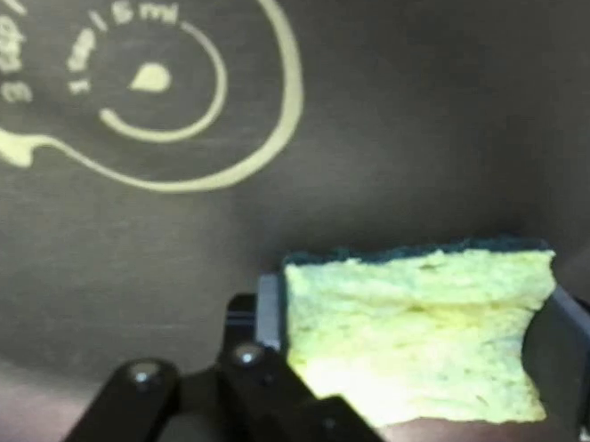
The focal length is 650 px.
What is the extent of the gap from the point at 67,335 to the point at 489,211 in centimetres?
11.8

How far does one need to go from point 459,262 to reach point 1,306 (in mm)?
119

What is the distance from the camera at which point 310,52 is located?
128 millimetres

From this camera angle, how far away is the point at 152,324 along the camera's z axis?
0.597 feet

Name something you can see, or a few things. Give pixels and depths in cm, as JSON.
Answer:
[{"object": "black frying pan", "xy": [464, 156], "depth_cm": 14.5}, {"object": "pale yellow sponge", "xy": [412, 317], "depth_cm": 15.6}]

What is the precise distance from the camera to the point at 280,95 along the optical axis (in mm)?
134

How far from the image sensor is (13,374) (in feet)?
0.587

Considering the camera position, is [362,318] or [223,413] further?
[362,318]

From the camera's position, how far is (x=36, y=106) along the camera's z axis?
5.32 inches

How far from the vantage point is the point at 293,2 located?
0.121 m

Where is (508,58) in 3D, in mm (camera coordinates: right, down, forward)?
(42, -32, 130)

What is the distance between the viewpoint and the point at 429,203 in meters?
0.154

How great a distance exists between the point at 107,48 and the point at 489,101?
78mm

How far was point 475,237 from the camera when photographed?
16.2 cm

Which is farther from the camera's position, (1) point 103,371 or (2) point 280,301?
(1) point 103,371

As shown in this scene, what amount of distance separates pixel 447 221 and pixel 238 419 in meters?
0.073

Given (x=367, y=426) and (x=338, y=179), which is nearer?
(x=367, y=426)

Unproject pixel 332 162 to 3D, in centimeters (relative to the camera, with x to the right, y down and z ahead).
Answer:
(0.8, -1.3, 14.5)
